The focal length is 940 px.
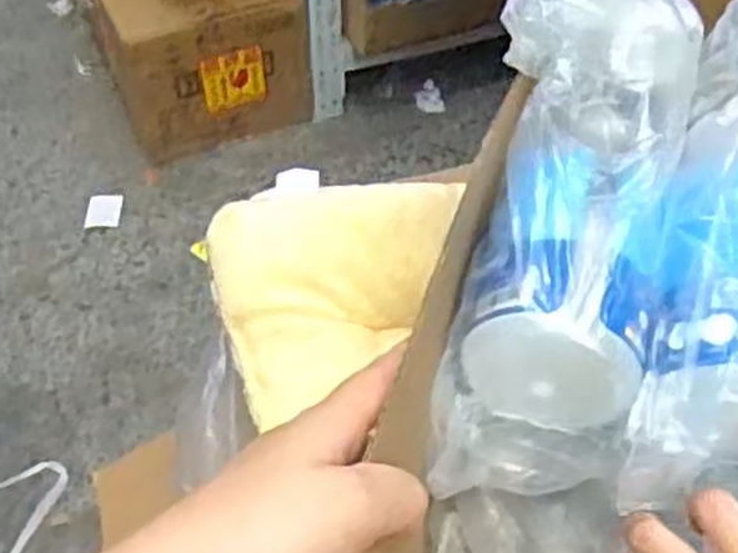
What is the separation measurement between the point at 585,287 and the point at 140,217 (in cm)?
109.1

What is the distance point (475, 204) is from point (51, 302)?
0.97 meters

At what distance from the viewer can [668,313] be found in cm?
39.1

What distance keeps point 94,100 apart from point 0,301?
1.478ft

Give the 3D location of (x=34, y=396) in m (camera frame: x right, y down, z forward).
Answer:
(-0.411, 0.147, 1.142)

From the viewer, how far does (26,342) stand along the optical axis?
120.5 cm

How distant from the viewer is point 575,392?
1.300 ft

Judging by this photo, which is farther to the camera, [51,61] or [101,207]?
[51,61]

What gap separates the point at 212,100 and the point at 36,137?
31.1cm

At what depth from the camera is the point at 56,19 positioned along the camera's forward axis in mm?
1788

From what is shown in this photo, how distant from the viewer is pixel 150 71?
54.85 inches

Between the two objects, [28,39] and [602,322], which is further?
[28,39]

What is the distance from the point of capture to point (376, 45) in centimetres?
144.5

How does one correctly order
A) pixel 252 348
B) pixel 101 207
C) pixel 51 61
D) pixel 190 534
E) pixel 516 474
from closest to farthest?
pixel 190 534 → pixel 516 474 → pixel 252 348 → pixel 101 207 → pixel 51 61

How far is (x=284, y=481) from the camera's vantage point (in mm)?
263

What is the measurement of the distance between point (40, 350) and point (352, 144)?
1.877 feet

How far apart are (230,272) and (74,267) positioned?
0.77m

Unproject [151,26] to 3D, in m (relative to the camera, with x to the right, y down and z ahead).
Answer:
(-0.311, -0.355, 1.365)

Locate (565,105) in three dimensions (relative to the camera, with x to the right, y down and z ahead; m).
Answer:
(0.082, -0.071, 0.401)

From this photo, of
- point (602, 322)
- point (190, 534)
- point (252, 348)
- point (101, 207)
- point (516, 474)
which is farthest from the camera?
point (101, 207)

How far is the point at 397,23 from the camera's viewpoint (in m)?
1.45

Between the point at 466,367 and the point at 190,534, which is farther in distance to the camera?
the point at 466,367

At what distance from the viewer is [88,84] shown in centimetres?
160.0
